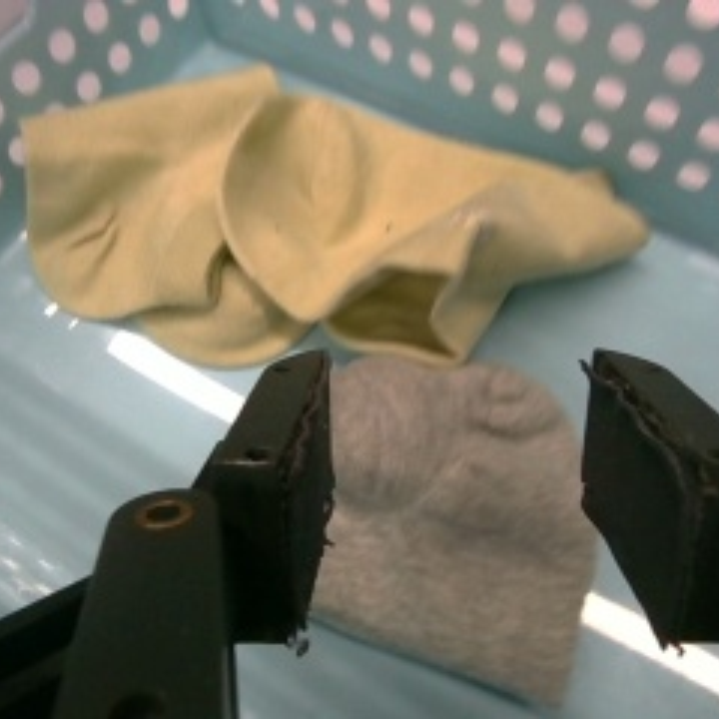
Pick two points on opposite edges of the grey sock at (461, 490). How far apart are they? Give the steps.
Physical size ≈ 7.3 cm
Endpoints: (445, 667), (473, 365)
Size in pixels = √((473 − 445)² + (667 − 365)²) = 303 px
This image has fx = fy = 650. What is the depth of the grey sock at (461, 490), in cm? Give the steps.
Distance from the camera = focal length × physical size ÷ size in pixels = 650 × 7.3 ÷ 303 = 15.7 cm
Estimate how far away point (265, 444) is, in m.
0.07
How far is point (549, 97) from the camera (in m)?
0.19
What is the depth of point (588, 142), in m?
0.19
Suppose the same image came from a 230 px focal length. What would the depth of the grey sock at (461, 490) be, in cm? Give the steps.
Distance from the camera = focal length × physical size ÷ size in pixels = 230 × 7.3 ÷ 303 = 5.5 cm
